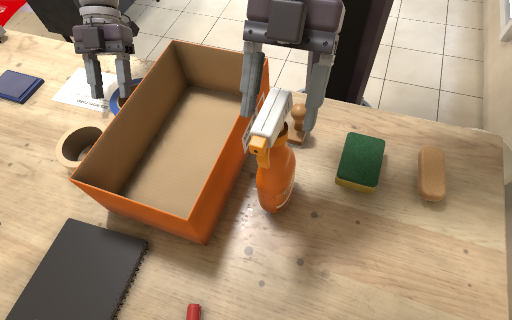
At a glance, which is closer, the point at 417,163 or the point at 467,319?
the point at 467,319

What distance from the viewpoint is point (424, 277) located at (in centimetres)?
43.7

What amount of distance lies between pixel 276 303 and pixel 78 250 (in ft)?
1.047

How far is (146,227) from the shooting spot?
50.7cm

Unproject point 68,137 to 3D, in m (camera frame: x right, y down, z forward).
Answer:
(-0.343, -0.041, 0.559)

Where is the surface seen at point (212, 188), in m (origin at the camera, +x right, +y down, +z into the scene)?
(-0.062, 0.041, 0.437)

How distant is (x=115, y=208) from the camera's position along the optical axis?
1.598 feet

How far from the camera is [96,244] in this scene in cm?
48.5

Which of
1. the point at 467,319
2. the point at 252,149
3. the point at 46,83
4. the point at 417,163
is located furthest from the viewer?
the point at 46,83

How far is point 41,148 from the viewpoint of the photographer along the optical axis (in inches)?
23.97

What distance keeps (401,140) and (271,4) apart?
1.269 feet

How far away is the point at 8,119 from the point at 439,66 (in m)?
2.037

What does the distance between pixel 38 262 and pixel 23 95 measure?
1.292ft

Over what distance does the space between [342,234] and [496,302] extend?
215 mm

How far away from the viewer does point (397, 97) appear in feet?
5.606

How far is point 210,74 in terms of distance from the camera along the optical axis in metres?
0.614

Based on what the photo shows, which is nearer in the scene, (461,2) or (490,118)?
(490,118)

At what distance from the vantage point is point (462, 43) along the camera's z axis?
1.891m

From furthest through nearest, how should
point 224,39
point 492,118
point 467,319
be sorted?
point 224,39, point 492,118, point 467,319

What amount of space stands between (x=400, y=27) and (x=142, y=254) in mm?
2157

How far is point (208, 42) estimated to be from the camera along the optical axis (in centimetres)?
207.3

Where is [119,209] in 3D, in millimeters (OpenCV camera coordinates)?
(-215, 78, 482)

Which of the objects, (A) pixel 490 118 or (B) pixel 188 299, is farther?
(A) pixel 490 118
